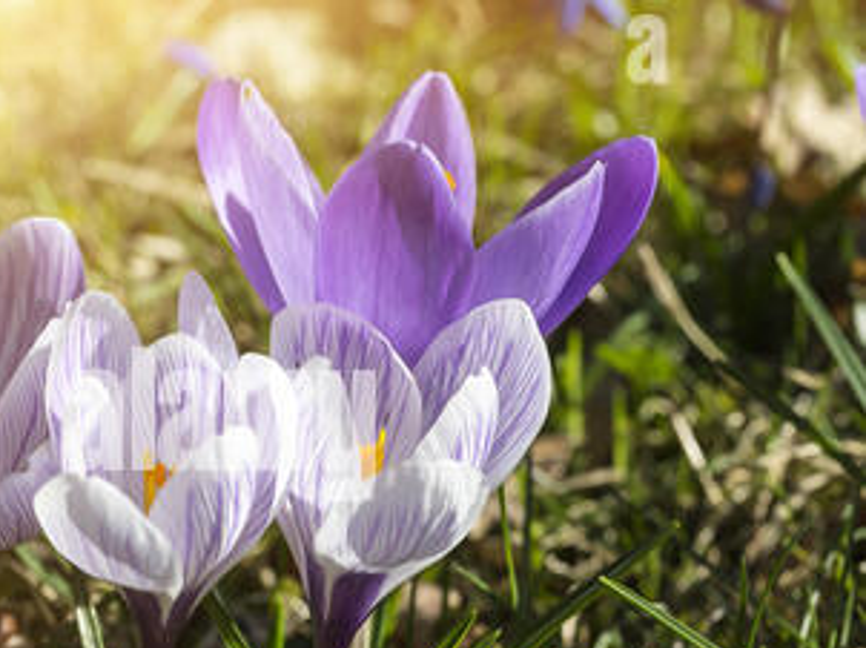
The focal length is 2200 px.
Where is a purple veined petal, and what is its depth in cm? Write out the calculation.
Pixel: (259, 193)
Edges: (222, 81), (296, 302)
Span in the image = √((296 − 222)² + (302 − 81)²) = 233 px
Actual span ≈ 4.3 cm
Depth = focal length × actual span ÷ span in the image = 2200 × 4.3 ÷ 233 = 40.6 cm
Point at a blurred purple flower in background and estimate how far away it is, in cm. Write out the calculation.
Pixel: (411, 216)
Edges: (210, 187), (629, 239)
Span in the image = √((629 − 210)² + (239 − 187)²) = 422 px
Actual span ≈ 7.7 cm
Depth = focal length × actual span ÷ span in the image = 2200 × 7.7 ÷ 422 = 40.1 cm
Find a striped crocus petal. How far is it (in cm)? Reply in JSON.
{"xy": [18, 299], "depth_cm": 44.1}
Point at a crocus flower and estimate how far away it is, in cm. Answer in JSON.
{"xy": [162, 483], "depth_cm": 37.9}
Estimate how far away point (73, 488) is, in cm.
36.1
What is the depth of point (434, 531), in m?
0.373
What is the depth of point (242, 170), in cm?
40.7
